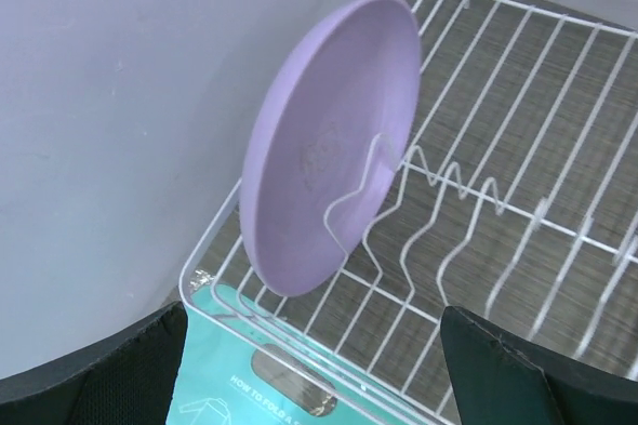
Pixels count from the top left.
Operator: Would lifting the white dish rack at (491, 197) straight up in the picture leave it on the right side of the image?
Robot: yes
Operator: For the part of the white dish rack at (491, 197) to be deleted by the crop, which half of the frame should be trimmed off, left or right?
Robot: right
